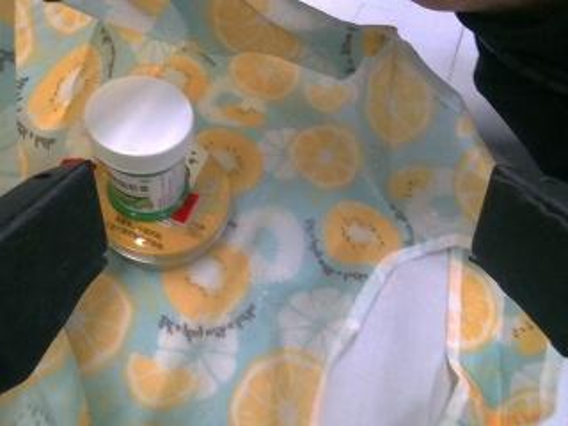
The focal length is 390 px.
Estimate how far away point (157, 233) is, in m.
0.184
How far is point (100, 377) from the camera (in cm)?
16.9
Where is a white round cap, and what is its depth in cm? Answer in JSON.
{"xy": [139, 109], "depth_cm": 15.5}
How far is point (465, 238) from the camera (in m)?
0.221
